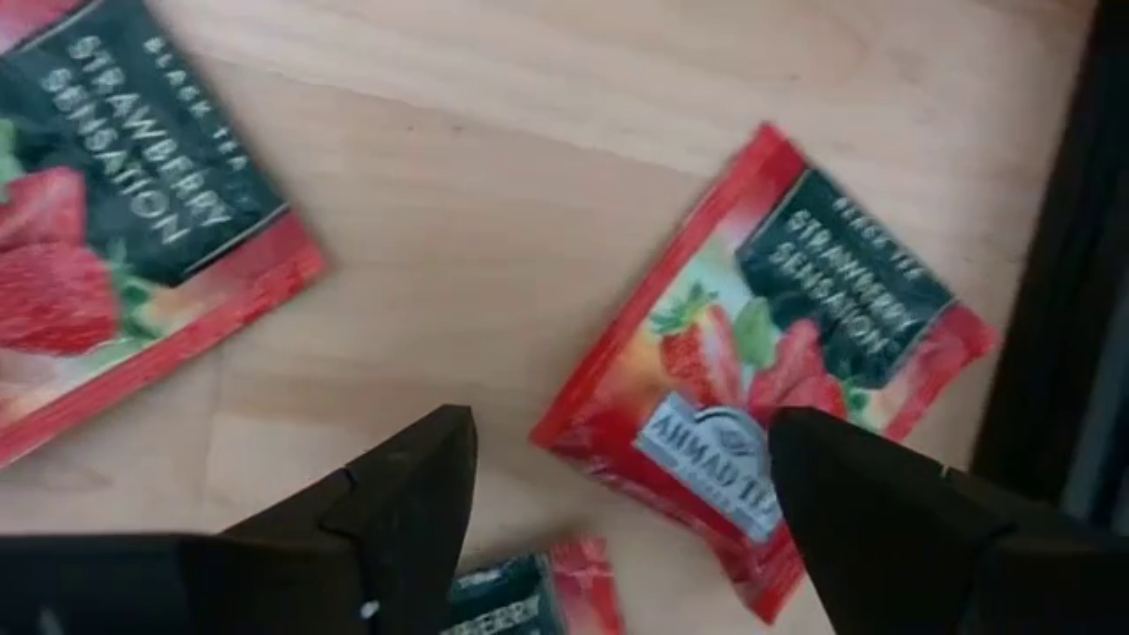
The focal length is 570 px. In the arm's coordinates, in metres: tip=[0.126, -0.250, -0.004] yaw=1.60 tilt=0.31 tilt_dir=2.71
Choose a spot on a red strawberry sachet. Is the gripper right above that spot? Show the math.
Red strawberry sachet: pixel (768, 380)
Going straight down, the gripper lands at: (622, 417)
Offset right in the picture ≈ 0.029 m
Offset up in the picture ≈ 0.006 m
Picture right, in the arm's axes = (cos(yaw), sin(yaw)) = (cos(1.60), sin(1.60)) = (-0.029, 1.000)
Picture up, in the arm's axes = (-sin(yaw), cos(yaw)) = (-1.000, -0.029)
Move = offset right × picture right + offset up × picture up = 0.029 × (-0.029, 1.000) + 0.006 × (-1.000, -0.029) = (-0.007, 0.029) m
Target = tip + move = (0.126, -0.250) + (-0.007, 0.029) = (0.119, -0.221) m
Distance to move = √((-0.007)² + 0.029²) = 0.030 m
Lined up (within 0.02 m)? 0.030 ≥ 0.02, so no
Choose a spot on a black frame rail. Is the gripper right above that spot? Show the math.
Black frame rail: pixel (1094, 265)
Going straight down, the gripper lands at: (622, 417)
Offset right in the picture ≈ 0.094 m
Offset up in the picture ≈ 0.029 m
Picture right, in the arm's axes = (cos(yaw), sin(yaw)) = (cos(1.60), sin(1.60)) = (-0.029, 1.000)
Picture up, in the arm's axes = (-sin(yaw), cos(yaw)) = (-1.000, -0.029)
Move = offset right × picture right + offset up × picture up = 0.094 × (-0.029, 1.000) + 0.029 × (-1.000, -0.029) = (-0.032, 0.093) m
Target = tip + move = (0.126, -0.250) + (-0.032, 0.093) = (0.094, -0.157) m
Distance to move = √((-0.032)² + 0.093²) = 0.098 m
Lined up (within 0.02 m)? 0.098 ≥ 0.02, so no
